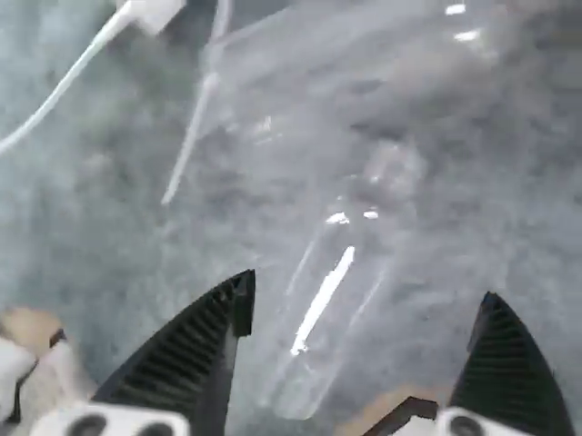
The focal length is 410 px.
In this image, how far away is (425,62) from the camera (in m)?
0.154

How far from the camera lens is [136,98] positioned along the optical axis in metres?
0.170

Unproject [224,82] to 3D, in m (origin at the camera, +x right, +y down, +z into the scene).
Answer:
(-0.030, -0.055, 0.164)

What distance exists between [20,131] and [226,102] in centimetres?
9.5

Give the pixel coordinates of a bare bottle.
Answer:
(336, 263)

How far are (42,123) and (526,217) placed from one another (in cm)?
20.7

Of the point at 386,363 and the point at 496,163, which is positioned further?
the point at 386,363

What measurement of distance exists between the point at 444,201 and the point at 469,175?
1.4cm

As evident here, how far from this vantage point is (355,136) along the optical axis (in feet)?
0.538

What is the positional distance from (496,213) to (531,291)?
0.122 ft

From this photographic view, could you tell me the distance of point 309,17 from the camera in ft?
0.506

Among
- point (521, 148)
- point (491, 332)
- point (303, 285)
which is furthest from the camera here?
point (303, 285)

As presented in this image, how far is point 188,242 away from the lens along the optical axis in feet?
0.603

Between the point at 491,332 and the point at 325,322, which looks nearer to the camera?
the point at 491,332

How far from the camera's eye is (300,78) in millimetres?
160

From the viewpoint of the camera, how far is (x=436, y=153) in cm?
16.2

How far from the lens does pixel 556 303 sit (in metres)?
0.172

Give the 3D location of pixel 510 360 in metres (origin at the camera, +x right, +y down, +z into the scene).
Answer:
(0.045, 0.030, 0.088)
